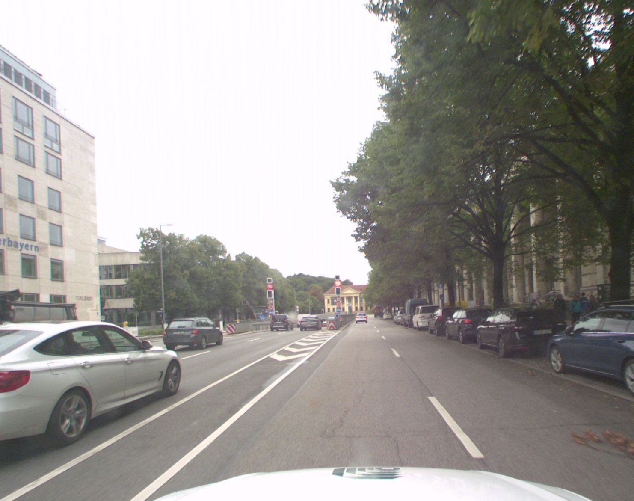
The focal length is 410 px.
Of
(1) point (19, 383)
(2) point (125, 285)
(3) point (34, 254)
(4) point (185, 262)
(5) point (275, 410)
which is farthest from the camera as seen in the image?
(2) point (125, 285)

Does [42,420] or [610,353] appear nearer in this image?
[42,420]

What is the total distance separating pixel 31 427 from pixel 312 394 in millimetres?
4216

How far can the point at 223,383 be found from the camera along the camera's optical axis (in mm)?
9277

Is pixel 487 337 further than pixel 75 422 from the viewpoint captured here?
Yes

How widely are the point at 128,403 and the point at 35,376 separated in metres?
1.96

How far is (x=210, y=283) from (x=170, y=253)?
12.2m

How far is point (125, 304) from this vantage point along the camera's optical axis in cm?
7937

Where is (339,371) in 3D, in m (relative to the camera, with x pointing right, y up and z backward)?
(0.61, -3.11, -10.49)

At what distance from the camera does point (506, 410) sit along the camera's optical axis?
5662 millimetres

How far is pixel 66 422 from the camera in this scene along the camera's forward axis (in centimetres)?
509

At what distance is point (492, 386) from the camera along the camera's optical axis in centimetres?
756

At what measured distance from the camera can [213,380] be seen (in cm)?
985

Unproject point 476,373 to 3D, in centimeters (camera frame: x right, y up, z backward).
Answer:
(377, -284, -912)

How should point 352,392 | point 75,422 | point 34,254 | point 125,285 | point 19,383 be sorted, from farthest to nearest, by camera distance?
point 125,285 > point 34,254 > point 352,392 > point 75,422 > point 19,383

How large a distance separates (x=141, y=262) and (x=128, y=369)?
65158 mm

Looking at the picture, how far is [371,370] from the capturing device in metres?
10.4

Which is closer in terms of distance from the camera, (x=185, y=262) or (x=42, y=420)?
(x=42, y=420)

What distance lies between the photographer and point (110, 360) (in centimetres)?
622

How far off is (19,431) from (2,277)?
1368 inches

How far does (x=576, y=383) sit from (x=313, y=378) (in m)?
5.61

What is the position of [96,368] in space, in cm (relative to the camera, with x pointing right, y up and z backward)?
(-292, -158, -574)

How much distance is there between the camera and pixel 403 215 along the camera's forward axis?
12.3m
